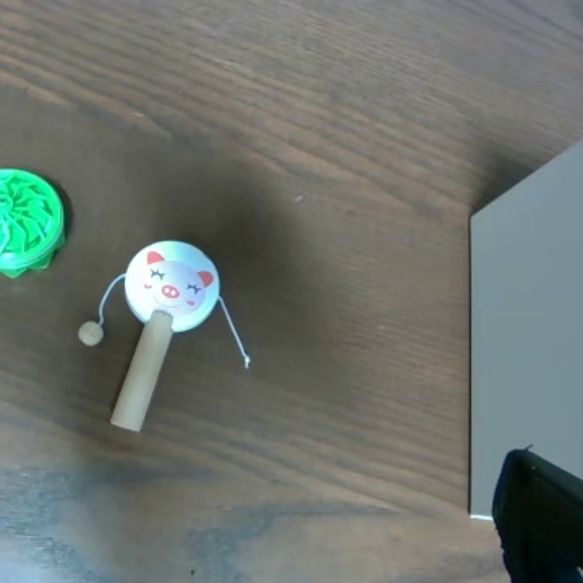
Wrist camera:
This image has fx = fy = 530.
For an arm entering from the right edge of the camera's view, which of the green round toy or the pig-faced rattle drum is first in line?
the pig-faced rattle drum
To make the pig-faced rattle drum bump the green round toy by a sideways shove, should the shove go leftward or rightward, as the camera sees it?
leftward
